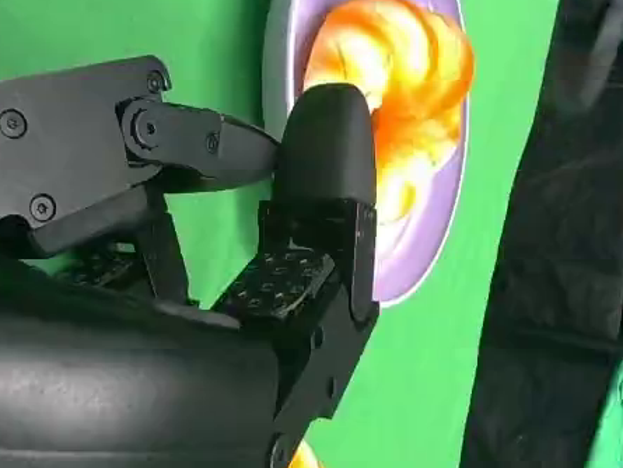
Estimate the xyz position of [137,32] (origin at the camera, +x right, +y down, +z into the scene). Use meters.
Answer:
(-0.057, -0.066, 0.175)

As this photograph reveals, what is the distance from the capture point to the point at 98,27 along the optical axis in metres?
0.16

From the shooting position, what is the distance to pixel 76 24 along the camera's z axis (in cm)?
15.6

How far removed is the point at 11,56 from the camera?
142 millimetres

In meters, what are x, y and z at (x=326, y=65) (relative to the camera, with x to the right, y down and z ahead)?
(0.006, -0.071, 0.229)

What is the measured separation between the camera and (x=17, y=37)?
14.3cm

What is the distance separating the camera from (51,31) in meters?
0.15

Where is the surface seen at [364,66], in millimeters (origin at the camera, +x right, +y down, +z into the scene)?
(23, -73, 239)

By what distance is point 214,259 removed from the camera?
8.55 inches

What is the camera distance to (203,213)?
209 mm

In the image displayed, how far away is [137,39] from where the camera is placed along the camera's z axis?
17.5cm

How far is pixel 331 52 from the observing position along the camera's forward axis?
231 mm
